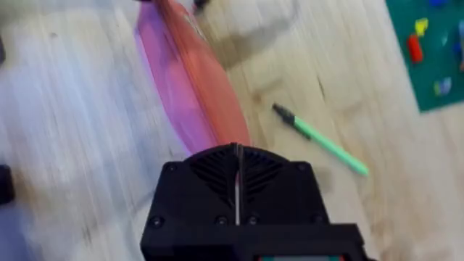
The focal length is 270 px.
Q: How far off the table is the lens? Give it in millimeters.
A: It's 341 millimetres up.
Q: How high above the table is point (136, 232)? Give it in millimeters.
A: Its height is 0 millimetres.
